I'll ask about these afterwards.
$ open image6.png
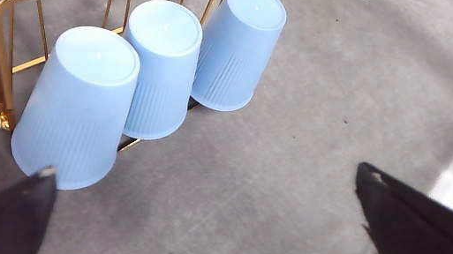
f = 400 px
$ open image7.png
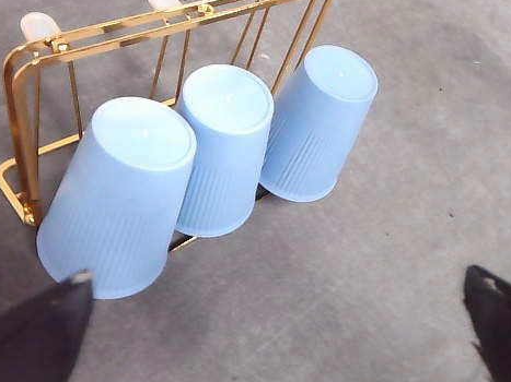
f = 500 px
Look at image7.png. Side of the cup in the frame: left.
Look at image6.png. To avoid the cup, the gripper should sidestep right.
